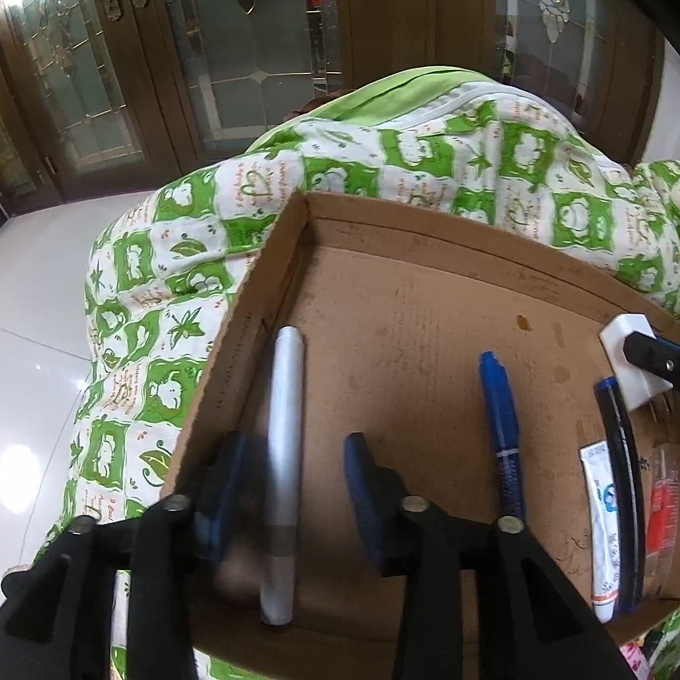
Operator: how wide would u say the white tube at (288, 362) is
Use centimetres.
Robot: 1.3 cm
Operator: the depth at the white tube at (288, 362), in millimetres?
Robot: 141 mm
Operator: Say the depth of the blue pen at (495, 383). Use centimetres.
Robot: 12.8 cm
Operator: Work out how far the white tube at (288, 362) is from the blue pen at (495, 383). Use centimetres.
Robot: 9.5 cm
